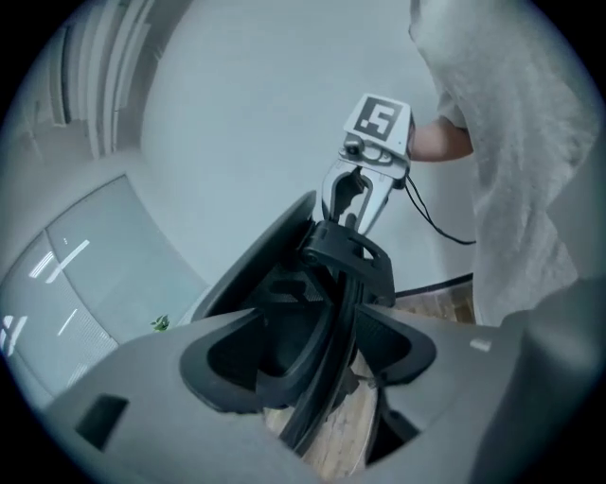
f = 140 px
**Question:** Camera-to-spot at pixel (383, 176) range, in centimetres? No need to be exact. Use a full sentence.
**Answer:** The distance from the camera to the spot at pixel (383, 176) is 18 centimetres.

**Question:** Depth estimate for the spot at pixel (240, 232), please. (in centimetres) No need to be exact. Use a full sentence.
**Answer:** The distance between the lens and the spot at pixel (240, 232) is 88 centimetres.

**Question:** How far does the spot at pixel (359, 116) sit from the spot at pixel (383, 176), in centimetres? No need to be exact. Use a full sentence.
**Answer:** The straight-line distance between the spot at pixel (383, 176) and the spot at pixel (359, 116) is 10 centimetres.

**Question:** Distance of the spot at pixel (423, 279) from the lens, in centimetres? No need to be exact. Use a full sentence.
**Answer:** Seen from the camera, the spot at pixel (423, 279) lies at a depth of 81 centimetres.

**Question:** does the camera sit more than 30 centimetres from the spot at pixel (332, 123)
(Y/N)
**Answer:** Y

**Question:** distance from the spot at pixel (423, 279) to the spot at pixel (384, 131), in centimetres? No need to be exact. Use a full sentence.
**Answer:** Going straight from the spot at pixel (423, 279) to the spot at pixel (384, 131) covers 106 centimetres.

